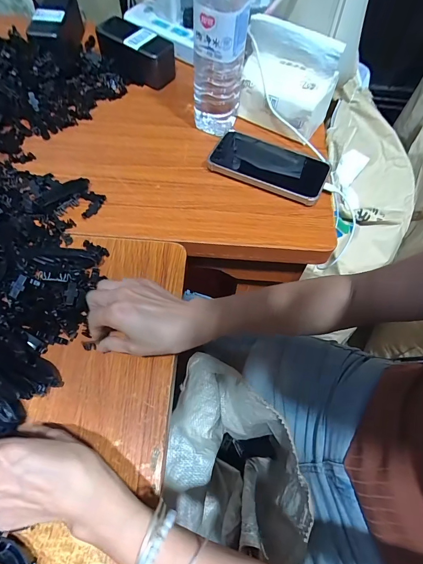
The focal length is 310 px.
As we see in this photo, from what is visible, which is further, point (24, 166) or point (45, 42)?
point (45, 42)

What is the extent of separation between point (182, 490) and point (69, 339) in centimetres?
30.7

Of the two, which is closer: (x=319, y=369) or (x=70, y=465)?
(x=70, y=465)

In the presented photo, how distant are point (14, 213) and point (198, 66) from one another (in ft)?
1.021

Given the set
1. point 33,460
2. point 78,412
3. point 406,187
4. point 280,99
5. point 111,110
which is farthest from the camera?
point 406,187

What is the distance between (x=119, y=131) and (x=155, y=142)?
0.060 metres

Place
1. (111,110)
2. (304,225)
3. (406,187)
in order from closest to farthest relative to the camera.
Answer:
1. (304,225)
2. (111,110)
3. (406,187)

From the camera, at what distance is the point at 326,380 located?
45.7 centimetres

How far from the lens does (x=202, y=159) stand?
0.512m

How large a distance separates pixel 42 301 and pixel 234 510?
39.7cm

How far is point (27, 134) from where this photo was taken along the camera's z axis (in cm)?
51.9

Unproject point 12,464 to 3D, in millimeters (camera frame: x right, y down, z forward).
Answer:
(-150, 139, 215)

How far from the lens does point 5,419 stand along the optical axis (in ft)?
0.937

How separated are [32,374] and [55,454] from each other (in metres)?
0.108

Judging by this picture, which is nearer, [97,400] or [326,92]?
[97,400]

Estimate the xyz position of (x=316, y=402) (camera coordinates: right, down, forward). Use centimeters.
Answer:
(15.4, 18.1, 43.6)

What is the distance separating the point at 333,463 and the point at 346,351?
18.3 cm

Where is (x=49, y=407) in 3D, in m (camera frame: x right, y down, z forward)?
(-0.171, 0.134, 0.311)

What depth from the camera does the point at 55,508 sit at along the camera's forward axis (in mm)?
213

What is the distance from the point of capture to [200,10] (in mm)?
421

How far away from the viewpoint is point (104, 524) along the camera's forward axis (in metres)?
0.210

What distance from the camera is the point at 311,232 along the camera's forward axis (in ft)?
1.458

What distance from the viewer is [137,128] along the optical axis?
0.537 metres
